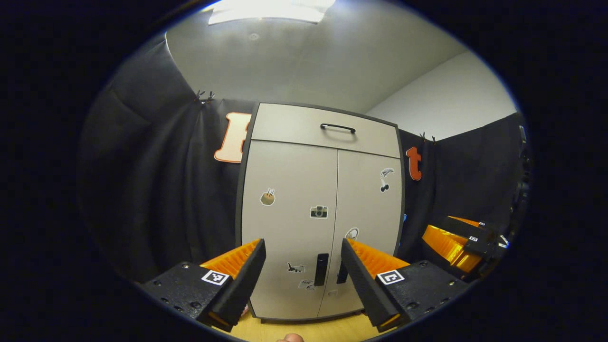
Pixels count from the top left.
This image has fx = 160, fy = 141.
Operator: 100 cm: is the spot at pixel column 191, row 179 farther than that from the camera? Return JSON.
Robot: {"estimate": false}
Operator: Which is farther from the spot the photo was taken from, the spot at pixel column 408, row 200 or the spot at pixel column 302, row 161? Return JSON.
Robot: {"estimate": "spot at pixel column 408, row 200"}
Operator: Next: depth of the spot at pixel column 181, row 211 minus depth of the spot at pixel column 308, row 163. I need it in cm. Return JSON.
Robot: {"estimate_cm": 11.9}
